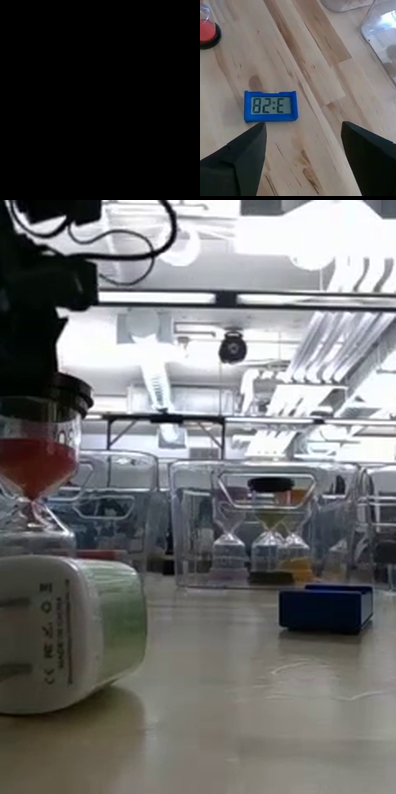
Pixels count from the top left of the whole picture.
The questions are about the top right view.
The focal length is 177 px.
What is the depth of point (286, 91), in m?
0.23
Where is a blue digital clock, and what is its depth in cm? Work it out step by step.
Position in the image: (271, 106)
Opposite edges: (243, 106), (297, 106)
Apparent size = 297 - 243 = 54 px
Real size ≈ 6.2 cm
Distance from the camera = focal length * real size / apparent size = 177 * 6.2 / 54 = 20.3 cm
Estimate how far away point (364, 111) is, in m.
0.24
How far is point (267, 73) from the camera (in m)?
0.23
